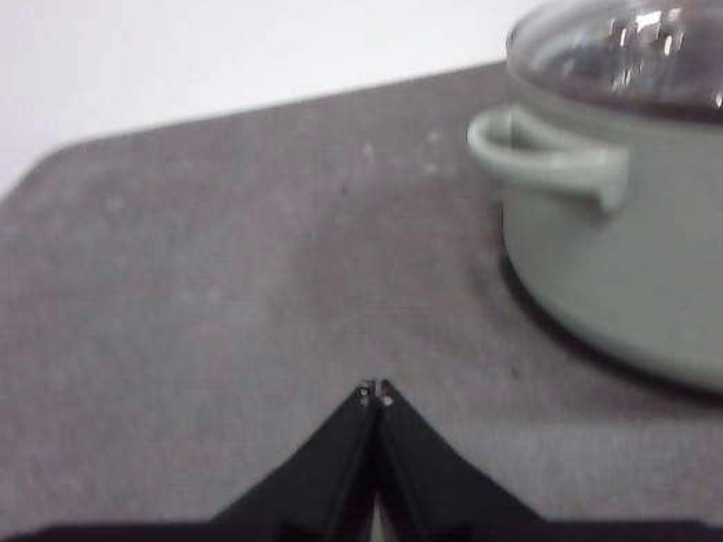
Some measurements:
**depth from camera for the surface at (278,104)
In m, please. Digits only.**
0.756

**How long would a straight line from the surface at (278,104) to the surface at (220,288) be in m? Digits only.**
0.391

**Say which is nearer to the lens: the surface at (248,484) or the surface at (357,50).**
surface at (248,484)

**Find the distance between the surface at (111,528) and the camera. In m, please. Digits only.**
0.058

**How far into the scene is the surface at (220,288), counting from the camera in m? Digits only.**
0.427

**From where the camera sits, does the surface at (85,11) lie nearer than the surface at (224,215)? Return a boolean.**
False

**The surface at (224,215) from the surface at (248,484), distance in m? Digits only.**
0.284

